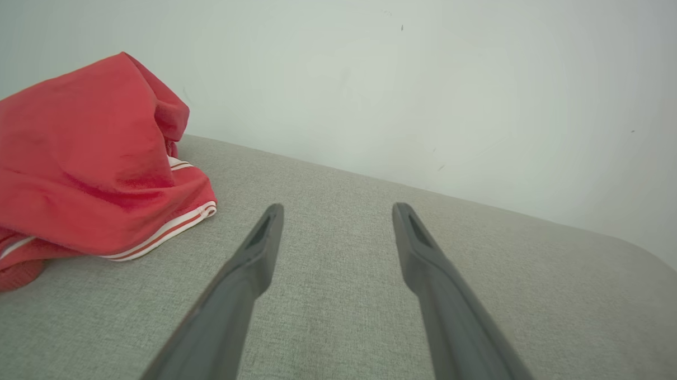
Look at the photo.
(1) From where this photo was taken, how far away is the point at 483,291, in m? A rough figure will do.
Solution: 0.28
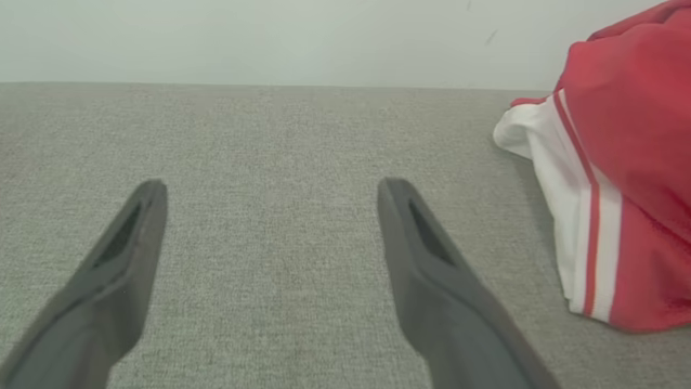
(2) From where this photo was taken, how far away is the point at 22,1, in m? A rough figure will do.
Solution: 0.53
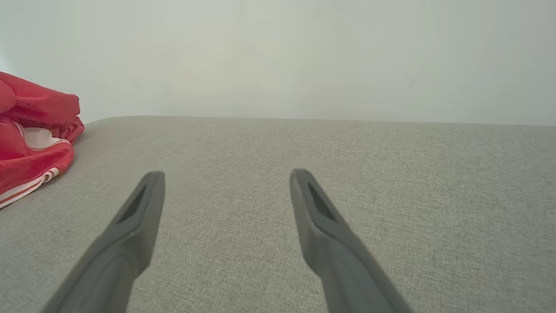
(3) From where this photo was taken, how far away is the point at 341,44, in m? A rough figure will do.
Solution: 0.54
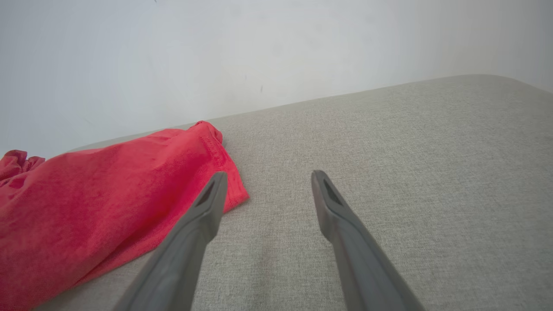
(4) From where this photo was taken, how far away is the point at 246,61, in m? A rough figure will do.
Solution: 0.54
